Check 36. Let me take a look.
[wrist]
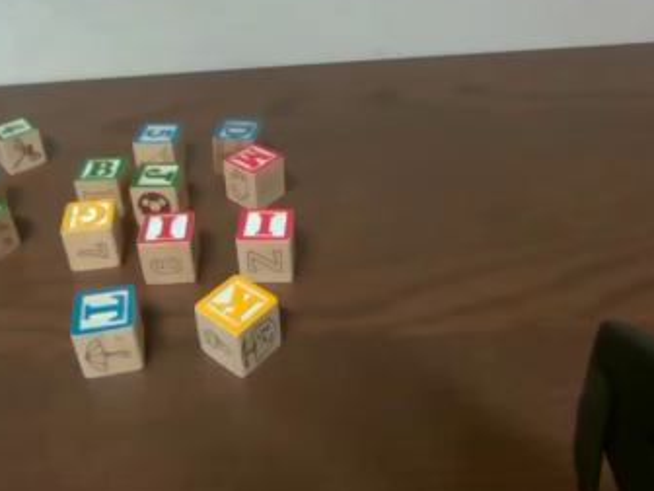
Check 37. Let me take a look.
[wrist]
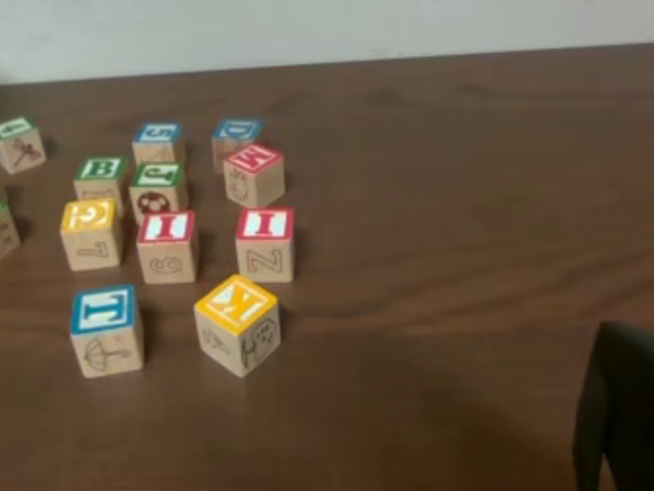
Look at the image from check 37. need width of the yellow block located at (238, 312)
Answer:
1.8 in
